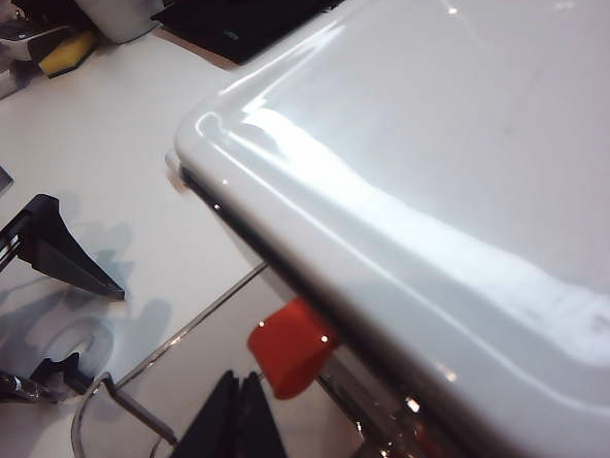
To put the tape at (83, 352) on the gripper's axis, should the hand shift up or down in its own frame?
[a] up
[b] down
b

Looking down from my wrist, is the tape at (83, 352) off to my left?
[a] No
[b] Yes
b

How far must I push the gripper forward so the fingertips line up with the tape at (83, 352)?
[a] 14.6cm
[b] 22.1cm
a

